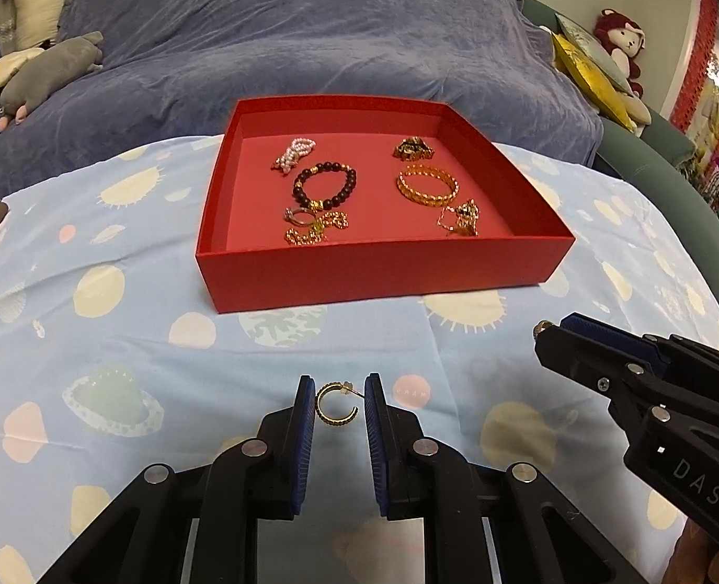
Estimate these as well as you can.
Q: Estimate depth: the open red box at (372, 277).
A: ~7.1 in.
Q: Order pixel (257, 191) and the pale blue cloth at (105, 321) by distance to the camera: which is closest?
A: The pale blue cloth at (105, 321).
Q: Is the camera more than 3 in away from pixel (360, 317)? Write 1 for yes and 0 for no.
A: 1
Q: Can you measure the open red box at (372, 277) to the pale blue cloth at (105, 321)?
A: ~6.7 in.
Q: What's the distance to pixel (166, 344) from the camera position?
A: ~6.3 in.
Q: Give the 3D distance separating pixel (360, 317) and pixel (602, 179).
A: ~21.3 in.
